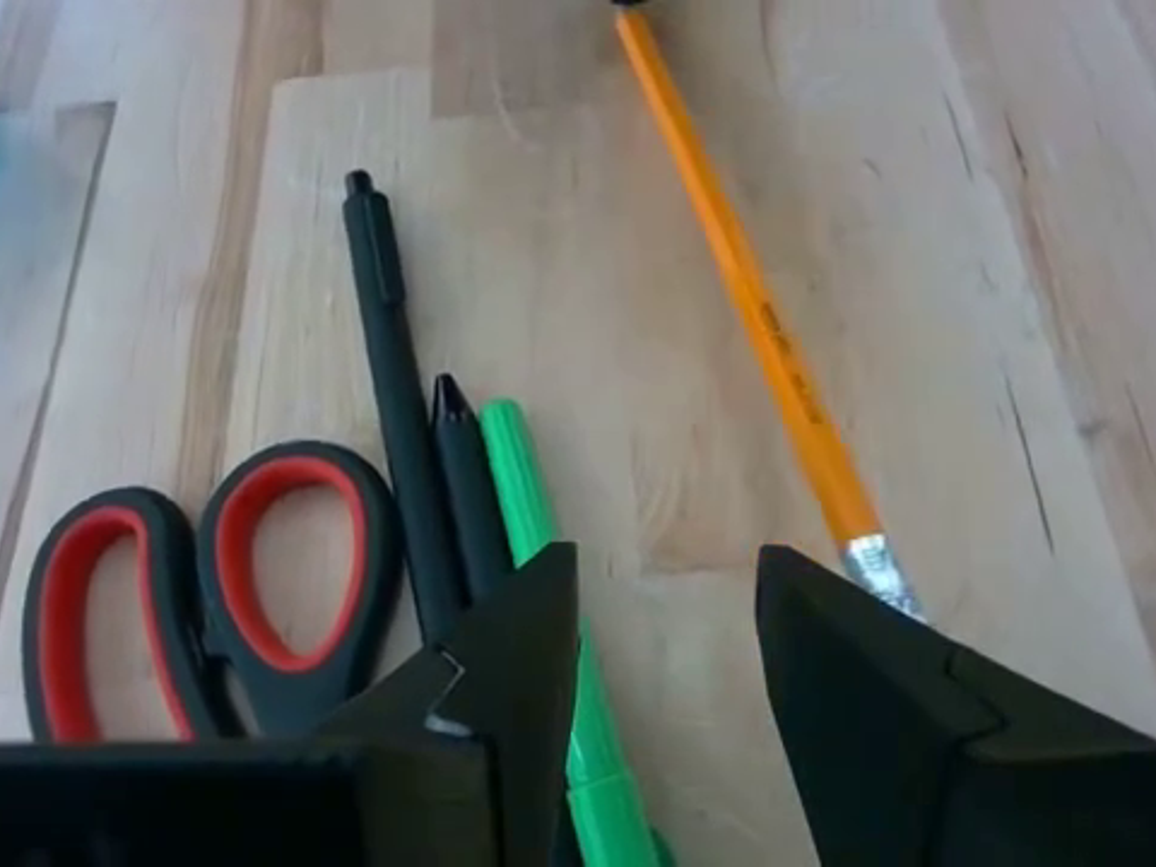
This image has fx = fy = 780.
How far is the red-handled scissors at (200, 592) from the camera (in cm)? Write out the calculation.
Physical size ≈ 7.4 cm
Opposite edges: (28, 599), (399, 584)
Apparent size = √((399 - 28)² + (599 - 584)²) = 371 px
Distance = focal length × physical size / apparent size = 780 × 7.4 / 371 = 15.6 cm
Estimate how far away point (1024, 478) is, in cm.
15.5
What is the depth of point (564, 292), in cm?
17.9
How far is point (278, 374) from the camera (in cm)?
17.6
